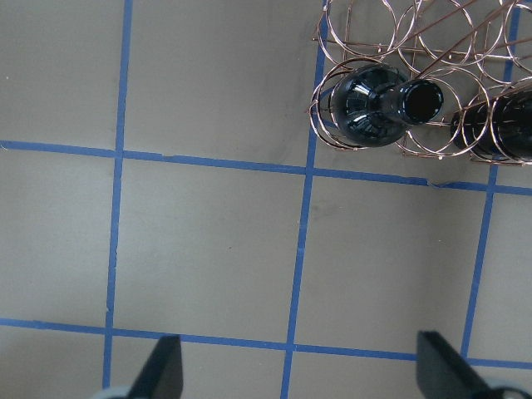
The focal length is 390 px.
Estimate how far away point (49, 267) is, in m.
0.51
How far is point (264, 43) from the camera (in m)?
0.48
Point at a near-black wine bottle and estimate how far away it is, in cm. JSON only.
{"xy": [376, 103], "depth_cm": 29.4}
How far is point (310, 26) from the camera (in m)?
0.48
